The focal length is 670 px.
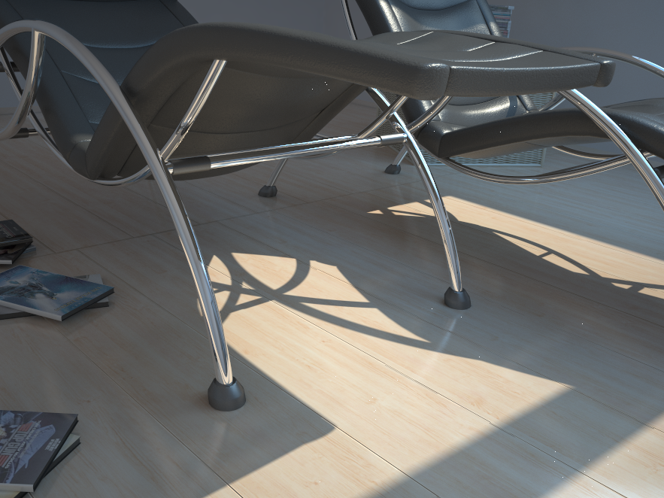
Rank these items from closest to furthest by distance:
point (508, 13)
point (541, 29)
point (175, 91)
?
point (175, 91) → point (508, 13) → point (541, 29)

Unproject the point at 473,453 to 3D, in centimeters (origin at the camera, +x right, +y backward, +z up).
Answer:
(26, -122, -38)

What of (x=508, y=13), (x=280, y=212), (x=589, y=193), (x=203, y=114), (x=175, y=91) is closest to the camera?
(x=175, y=91)

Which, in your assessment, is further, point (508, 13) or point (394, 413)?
point (508, 13)

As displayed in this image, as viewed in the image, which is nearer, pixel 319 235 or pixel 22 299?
pixel 22 299

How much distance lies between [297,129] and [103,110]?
55cm

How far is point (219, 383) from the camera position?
51.9 inches

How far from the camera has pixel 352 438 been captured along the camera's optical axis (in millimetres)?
1245

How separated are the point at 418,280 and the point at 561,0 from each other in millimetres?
2722

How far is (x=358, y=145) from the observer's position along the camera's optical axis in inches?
67.5

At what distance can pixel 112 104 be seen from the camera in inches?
59.4

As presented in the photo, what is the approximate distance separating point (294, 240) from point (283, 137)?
1.39 ft

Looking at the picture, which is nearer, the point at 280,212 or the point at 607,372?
the point at 607,372

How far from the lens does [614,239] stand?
246 centimetres

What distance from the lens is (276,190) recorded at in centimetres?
271

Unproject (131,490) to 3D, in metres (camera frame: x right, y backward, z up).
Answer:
(-0.32, -1.09, -0.39)

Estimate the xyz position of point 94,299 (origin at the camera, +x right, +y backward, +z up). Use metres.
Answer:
(-0.59, -1.68, -0.12)

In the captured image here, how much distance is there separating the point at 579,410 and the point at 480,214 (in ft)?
4.48

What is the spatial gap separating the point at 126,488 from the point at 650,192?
2.89 m

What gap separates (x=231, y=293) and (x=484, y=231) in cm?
107

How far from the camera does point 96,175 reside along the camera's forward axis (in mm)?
1697

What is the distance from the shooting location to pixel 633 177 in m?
3.45

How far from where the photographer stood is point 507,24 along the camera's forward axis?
3.39m
